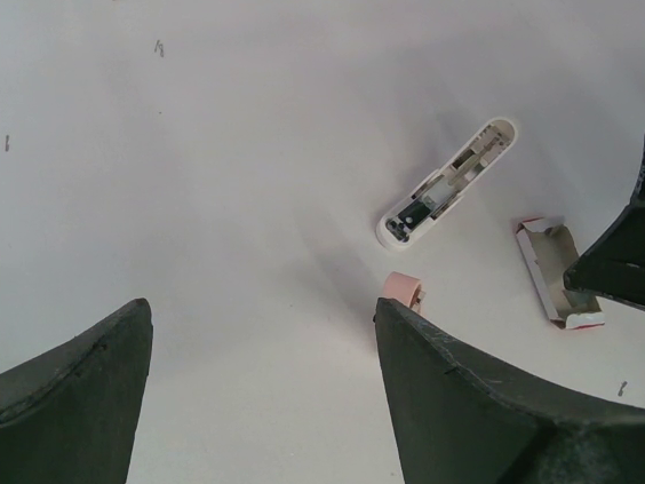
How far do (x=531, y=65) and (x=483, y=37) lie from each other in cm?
4.9

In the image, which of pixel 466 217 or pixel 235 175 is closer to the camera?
pixel 235 175

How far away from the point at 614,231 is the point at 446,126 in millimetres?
149

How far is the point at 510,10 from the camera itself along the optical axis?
0.481 m

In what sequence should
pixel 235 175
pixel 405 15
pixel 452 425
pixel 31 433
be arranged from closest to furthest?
pixel 31 433 < pixel 452 425 < pixel 235 175 < pixel 405 15

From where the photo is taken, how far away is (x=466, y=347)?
109 mm

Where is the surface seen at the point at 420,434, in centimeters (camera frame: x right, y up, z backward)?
(2.1, -4.2, -10.8)

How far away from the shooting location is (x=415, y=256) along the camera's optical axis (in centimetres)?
34.2

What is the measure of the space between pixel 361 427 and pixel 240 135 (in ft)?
0.685

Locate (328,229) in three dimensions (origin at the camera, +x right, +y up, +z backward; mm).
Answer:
(3, 8, -334)

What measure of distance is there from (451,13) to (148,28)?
0.267m

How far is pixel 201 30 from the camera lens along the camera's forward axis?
380mm

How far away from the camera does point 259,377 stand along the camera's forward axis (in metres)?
0.281

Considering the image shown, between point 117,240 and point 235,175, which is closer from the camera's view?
point 117,240

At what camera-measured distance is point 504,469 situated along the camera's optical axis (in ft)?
0.235

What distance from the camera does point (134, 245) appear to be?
0.295 meters

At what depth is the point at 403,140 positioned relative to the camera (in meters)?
0.383

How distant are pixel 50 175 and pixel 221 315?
0.467 feet

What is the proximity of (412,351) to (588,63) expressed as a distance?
1.512 ft

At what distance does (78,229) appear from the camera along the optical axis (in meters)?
0.289

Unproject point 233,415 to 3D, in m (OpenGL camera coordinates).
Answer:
(-0.050, -0.097, -0.269)

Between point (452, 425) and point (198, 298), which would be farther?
point (198, 298)

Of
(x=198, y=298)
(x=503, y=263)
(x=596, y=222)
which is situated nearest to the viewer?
(x=198, y=298)
